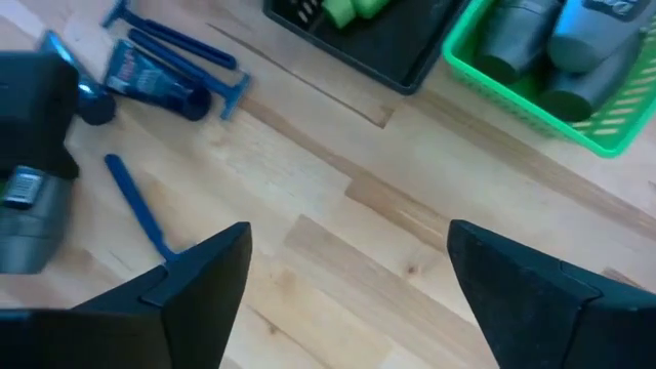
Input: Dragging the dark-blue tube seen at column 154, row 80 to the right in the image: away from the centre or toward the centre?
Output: Toward the centre
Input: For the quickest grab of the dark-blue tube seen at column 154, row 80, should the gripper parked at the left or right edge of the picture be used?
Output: Left
